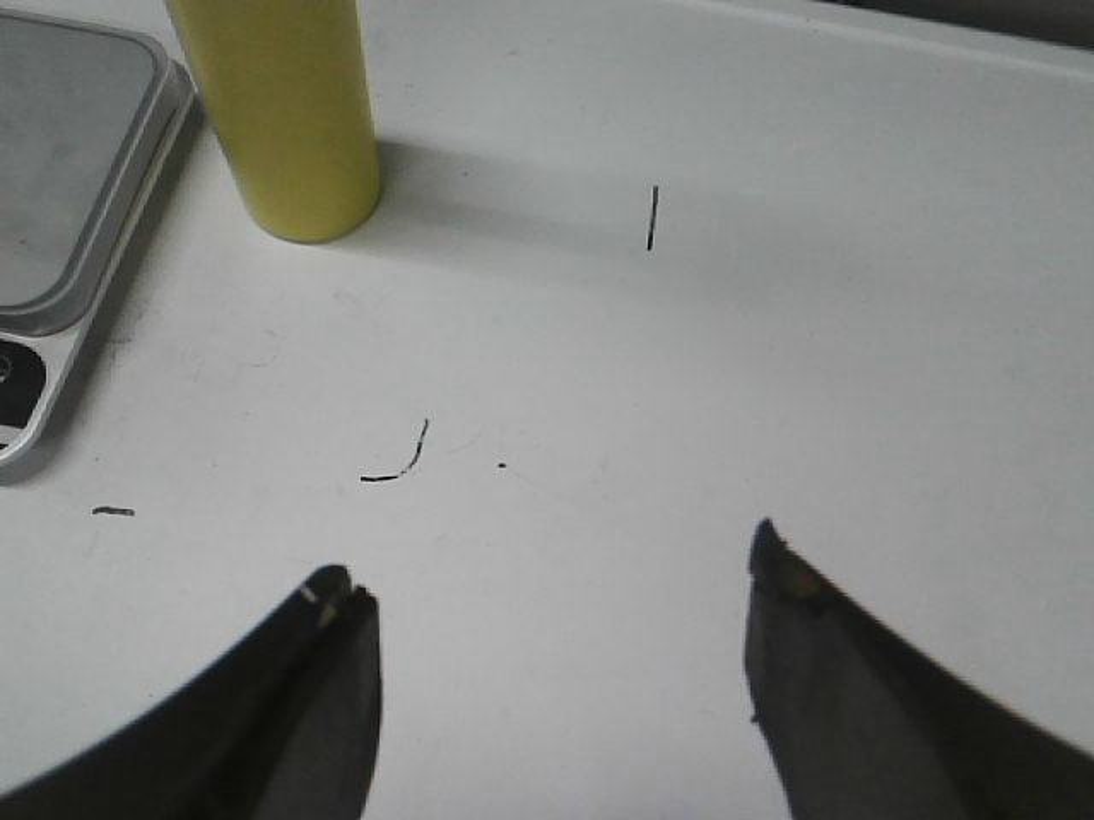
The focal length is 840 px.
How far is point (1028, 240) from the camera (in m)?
0.42
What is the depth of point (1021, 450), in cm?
36.6
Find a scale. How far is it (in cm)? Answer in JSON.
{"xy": [96, 101], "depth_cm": 35.7}
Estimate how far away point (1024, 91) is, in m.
0.46
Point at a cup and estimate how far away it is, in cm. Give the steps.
Pixel: (276, 64)
Opposite edges: (212, 125), (368, 104)
Size in the image = √((368 − 212)² + (125 − 104)²) = 157 px
Actual size ≈ 5.9 cm
Depth = focal length × actual size / size in the image = 840 × 5.9 / 157 = 31.6 cm
